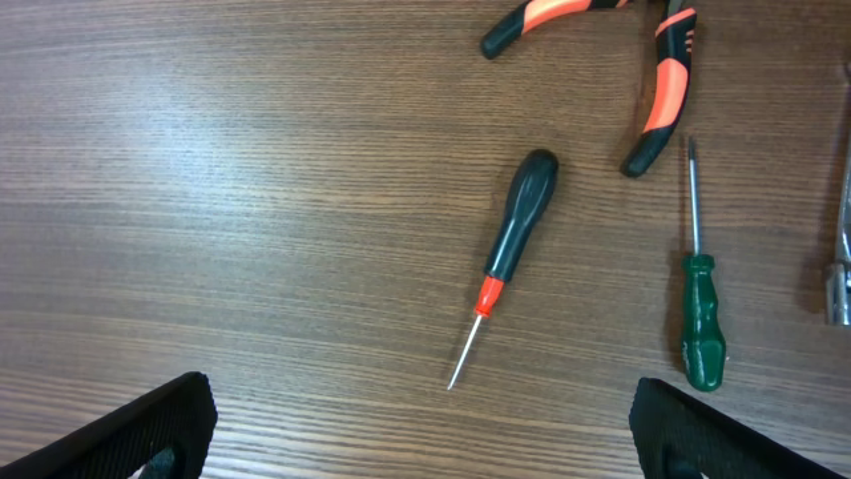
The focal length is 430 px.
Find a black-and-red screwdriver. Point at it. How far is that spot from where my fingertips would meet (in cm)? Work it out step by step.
Where the fingertips would meet: at (420, 396), depth ≈ 9.5 cm
Black-and-red screwdriver: at (533, 184), depth ≈ 23.4 cm
Ahead = object depth - fingertip depth = 23.4 - 9.5 = 13.9 cm
Right of the fingertips ≈ 6.1 cm
Down from the fingertips ≈ -6.4 cm
Distance = √(ahead² + right² + down²) = √(13.9² + 6.1² + (-6.4)²) = 16.5 cm
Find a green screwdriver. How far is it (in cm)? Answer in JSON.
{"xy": [705, 345], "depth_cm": 22.6}
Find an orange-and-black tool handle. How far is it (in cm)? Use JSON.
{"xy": [529, 20], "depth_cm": 23.9}
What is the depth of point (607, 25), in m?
0.246
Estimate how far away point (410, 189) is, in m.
0.264
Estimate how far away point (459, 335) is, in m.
0.261
